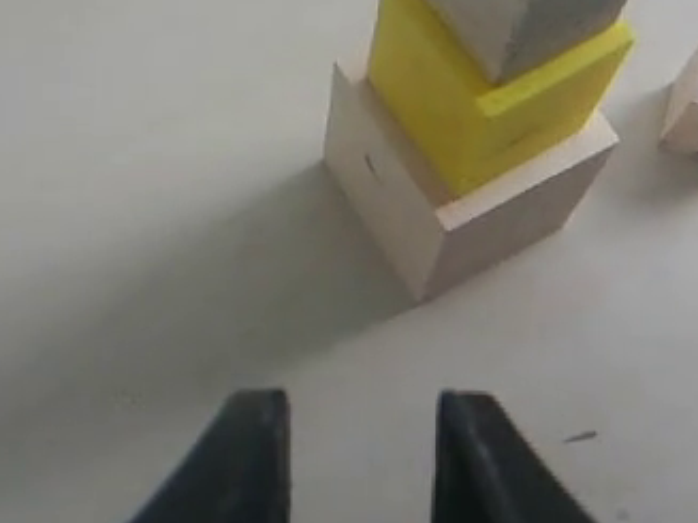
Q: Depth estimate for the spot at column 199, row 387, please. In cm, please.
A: Roughly 42.3 centimetres from the viewpoint.
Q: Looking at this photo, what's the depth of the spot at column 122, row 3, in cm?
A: I'd say 49.5 centimetres.
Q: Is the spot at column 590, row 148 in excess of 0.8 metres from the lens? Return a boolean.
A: false
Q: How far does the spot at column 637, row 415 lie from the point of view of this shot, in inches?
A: Estimated at 17.0 inches.
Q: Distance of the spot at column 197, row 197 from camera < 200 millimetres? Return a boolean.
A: false
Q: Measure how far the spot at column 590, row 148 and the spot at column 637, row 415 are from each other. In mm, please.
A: About 117 millimetres apart.
